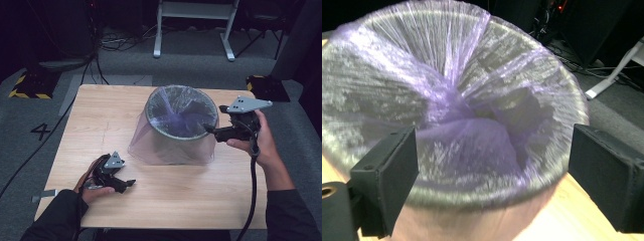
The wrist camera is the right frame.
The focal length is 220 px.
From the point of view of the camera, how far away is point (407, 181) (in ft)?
0.27

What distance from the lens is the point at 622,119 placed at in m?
1.56

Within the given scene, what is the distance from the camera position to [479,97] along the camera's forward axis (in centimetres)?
21.8

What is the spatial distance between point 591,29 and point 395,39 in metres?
1.77

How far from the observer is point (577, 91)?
0.650ft

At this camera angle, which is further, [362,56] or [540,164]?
[362,56]

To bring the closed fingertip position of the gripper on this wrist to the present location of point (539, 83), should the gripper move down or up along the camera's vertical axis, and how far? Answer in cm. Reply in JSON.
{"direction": "up", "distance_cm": 4.1}

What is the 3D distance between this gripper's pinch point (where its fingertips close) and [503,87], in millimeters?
112

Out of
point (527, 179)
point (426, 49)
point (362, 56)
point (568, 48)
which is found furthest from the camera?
point (568, 48)

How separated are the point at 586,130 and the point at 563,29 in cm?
214.0

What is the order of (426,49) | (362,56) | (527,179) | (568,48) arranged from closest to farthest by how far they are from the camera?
(527,179), (362,56), (426,49), (568,48)

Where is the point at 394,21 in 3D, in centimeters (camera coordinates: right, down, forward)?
(-8.3, -9.2, 19.9)

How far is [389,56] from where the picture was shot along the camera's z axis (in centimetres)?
18.6

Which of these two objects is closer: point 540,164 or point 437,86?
point 540,164

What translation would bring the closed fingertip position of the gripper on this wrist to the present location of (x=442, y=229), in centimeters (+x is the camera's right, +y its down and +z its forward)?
(-2.8, 5.8, 1.5)

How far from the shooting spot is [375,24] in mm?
191

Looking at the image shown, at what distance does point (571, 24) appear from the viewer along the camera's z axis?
184.0cm

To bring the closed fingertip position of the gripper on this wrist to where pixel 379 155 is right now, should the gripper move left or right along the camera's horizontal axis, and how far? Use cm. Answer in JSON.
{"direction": "left", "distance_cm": 3.8}

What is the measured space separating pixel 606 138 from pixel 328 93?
169 millimetres

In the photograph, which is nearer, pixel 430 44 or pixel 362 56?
pixel 362 56

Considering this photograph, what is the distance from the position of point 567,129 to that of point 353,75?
0.570 ft

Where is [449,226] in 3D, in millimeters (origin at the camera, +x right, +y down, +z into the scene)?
(-20, 62, 126)

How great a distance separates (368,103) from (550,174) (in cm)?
14.4

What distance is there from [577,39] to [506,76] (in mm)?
1836

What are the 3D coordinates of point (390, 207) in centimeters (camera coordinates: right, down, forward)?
(-2.9, 2.8, 6.8)

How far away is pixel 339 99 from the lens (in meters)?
0.15

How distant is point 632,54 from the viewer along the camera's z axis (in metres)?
1.60
